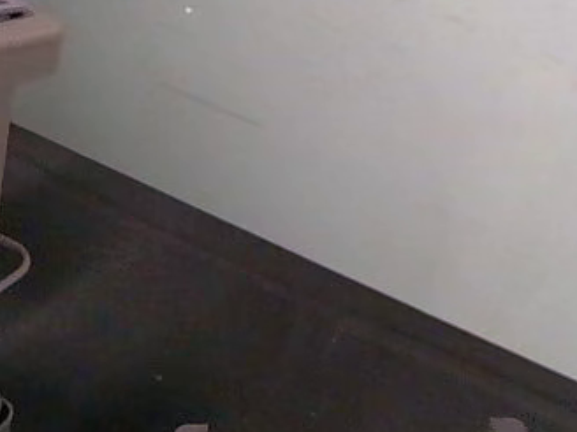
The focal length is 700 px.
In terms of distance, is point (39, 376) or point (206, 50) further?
point (206, 50)

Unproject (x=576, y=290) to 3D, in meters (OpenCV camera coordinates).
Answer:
(0.293, 0.076, 0.701)

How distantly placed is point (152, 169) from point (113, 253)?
17.14 inches

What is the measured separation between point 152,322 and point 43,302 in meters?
0.053

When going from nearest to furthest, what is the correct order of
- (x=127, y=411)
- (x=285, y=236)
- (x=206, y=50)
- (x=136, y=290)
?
1. (x=127, y=411)
2. (x=136, y=290)
3. (x=206, y=50)
4. (x=285, y=236)

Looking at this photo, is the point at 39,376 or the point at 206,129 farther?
the point at 206,129

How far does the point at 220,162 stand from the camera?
0.776 metres

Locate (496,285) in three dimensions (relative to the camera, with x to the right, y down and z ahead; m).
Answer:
(0.219, 0.073, 0.727)

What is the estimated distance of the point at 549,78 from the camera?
2.074ft

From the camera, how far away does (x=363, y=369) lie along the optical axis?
1.187 feet

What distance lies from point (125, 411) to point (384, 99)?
1.553ft

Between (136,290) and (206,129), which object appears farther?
(206,129)

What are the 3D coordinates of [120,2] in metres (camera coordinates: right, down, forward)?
(-0.181, -0.231, 0.741)

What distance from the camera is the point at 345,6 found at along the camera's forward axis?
666mm

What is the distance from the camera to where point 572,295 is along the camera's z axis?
0.704m

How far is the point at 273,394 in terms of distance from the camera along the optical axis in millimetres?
327

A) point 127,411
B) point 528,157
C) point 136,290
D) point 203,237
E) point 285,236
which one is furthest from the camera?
point 285,236

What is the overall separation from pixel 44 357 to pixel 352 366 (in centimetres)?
15.1

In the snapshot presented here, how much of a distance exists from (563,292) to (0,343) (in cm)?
57.1

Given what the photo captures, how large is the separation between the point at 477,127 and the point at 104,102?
41.7cm

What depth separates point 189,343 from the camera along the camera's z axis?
0.340 meters

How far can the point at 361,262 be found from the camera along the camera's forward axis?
30.21 inches

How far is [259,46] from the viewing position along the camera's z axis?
2.329 feet
